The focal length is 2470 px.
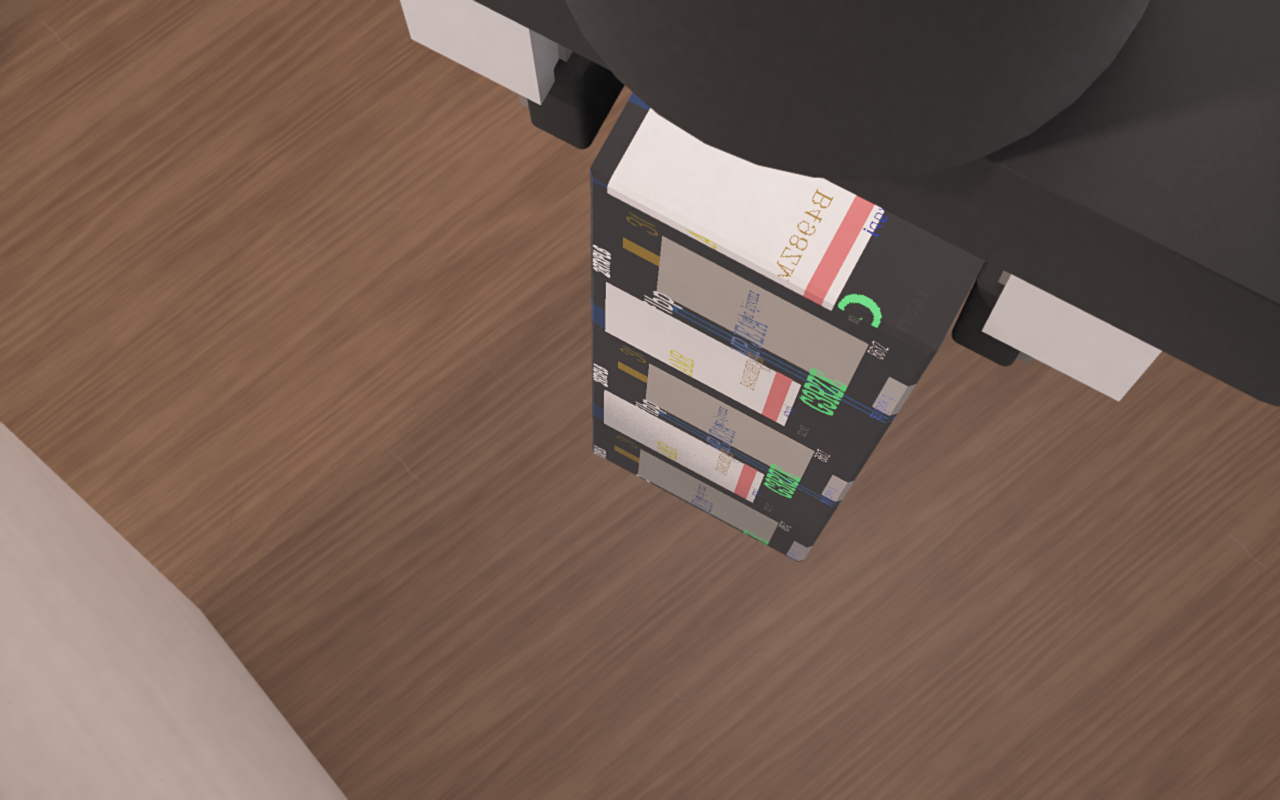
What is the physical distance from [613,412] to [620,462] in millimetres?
47

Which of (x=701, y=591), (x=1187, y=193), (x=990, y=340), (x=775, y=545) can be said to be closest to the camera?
(x=1187, y=193)

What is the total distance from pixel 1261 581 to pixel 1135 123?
1.39m

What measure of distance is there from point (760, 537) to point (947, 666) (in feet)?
3.62

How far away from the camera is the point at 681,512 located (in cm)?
158.0

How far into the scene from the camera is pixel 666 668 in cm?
155.5

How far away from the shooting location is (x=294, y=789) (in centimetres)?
110.0

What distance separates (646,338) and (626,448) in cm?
9.9

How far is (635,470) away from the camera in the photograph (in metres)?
0.48

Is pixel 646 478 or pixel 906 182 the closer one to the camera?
pixel 906 182

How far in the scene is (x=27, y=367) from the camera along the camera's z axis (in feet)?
5.26

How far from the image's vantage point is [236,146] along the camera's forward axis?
1.64 metres

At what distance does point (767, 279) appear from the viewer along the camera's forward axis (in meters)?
0.30

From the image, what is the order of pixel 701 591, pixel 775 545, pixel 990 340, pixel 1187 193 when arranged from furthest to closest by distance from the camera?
pixel 701 591 → pixel 775 545 → pixel 990 340 → pixel 1187 193

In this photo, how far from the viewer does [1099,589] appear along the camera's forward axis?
1.57m

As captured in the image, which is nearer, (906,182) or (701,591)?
(906,182)

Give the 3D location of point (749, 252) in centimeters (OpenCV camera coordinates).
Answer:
(1.3, -1.7, 29.3)

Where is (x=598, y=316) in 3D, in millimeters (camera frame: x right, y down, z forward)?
(-6, -12, 365)

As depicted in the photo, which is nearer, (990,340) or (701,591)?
(990,340)

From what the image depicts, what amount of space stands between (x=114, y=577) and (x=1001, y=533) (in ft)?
2.35

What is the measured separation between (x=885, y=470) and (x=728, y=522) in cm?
111.8

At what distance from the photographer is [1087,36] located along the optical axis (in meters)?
0.20

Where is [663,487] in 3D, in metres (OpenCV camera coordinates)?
(0.005, 0.017, 0.479)
